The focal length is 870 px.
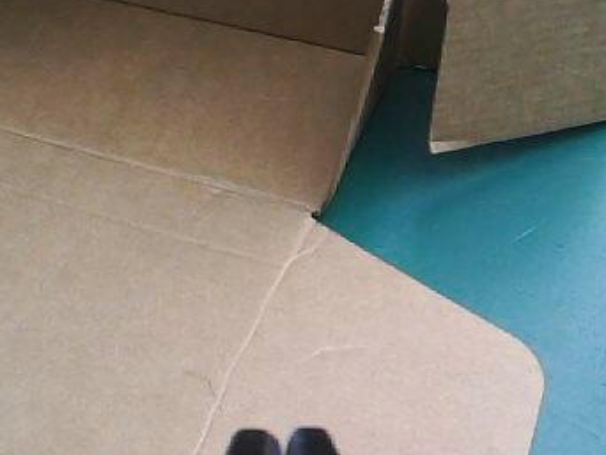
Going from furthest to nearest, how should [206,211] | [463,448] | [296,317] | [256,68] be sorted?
1. [256,68]
2. [206,211]
3. [296,317]
4. [463,448]

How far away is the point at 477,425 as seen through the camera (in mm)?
287

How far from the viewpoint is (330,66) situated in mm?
401

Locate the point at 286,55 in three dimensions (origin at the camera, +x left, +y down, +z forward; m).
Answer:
(0.008, -0.079, 0.406)

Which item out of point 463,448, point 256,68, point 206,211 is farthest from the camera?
point 256,68

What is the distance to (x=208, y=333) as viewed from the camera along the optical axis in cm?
31.1

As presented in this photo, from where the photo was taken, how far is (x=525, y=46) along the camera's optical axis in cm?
32.3

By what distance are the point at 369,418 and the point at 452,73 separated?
12.8 cm

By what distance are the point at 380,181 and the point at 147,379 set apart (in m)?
0.125

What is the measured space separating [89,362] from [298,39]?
187 millimetres

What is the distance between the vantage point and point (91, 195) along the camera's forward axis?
35.5 cm

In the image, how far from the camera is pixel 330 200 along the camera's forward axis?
1.140ft

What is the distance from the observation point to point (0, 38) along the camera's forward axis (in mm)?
420

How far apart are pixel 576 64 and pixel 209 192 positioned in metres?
0.149

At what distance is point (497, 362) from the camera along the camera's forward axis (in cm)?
30.2

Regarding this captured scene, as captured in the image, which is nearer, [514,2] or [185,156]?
[514,2]

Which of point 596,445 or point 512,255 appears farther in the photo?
point 512,255

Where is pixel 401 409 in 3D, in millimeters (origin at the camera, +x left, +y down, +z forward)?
(-33, 61, 291)

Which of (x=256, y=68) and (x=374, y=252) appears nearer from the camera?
(x=374, y=252)

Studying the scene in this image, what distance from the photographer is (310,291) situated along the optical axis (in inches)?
12.67

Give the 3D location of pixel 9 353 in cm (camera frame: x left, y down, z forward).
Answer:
(10.4, 4.5, 30.7)

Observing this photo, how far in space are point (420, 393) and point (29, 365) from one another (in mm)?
136

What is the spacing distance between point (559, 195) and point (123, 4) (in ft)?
0.748
